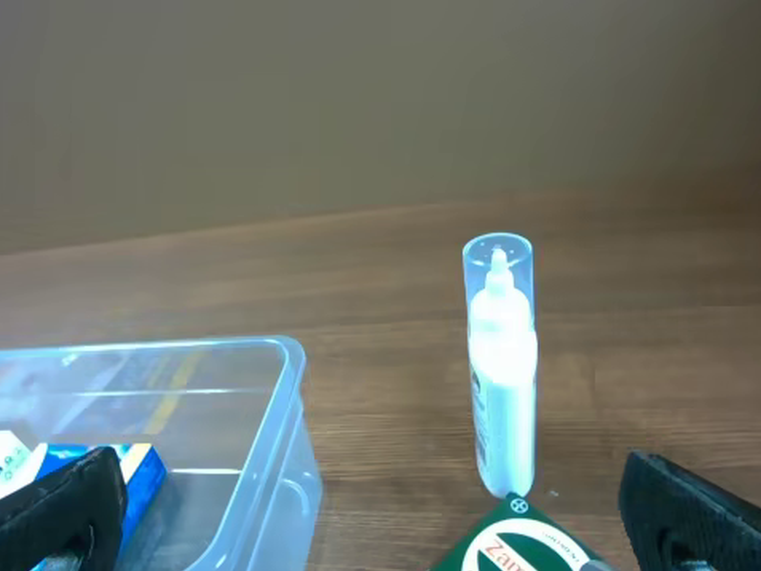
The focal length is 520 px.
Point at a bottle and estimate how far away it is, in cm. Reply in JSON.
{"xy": [498, 252], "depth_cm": 21.3}
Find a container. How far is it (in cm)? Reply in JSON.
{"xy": [201, 397], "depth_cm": 29.3}
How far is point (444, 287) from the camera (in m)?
0.453
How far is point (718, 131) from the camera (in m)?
0.536
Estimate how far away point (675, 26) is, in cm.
48.7
